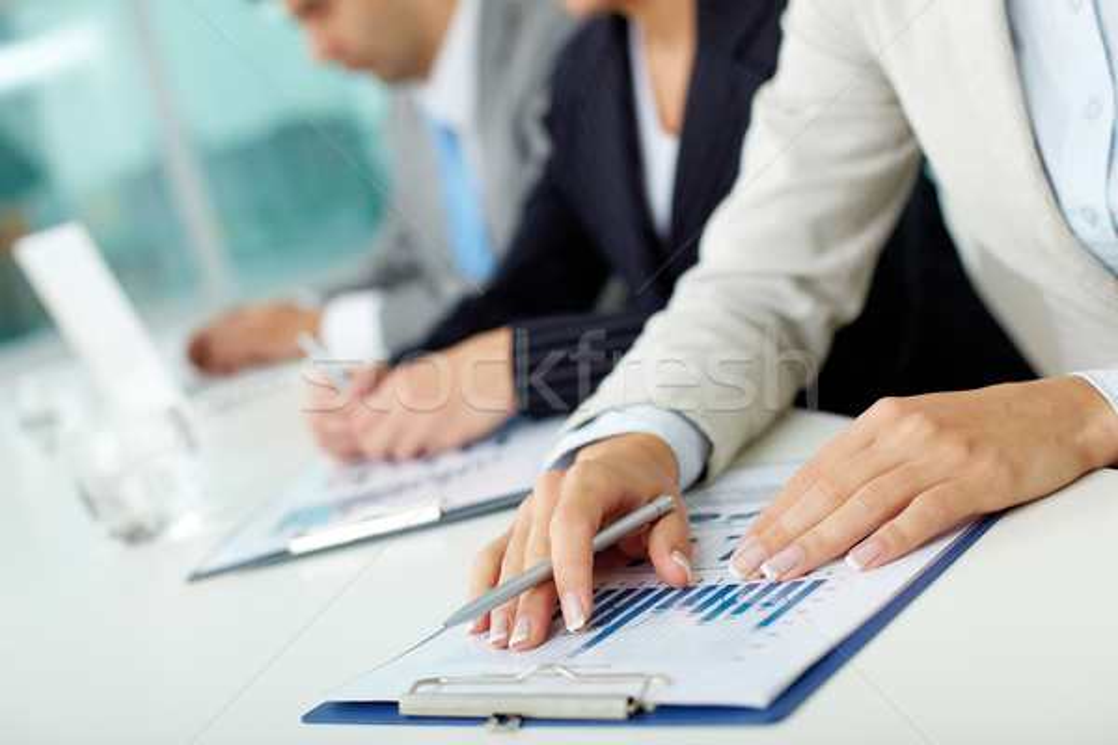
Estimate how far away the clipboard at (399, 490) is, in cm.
86.3
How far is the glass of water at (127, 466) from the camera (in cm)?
96.8
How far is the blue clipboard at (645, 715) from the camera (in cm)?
45.8
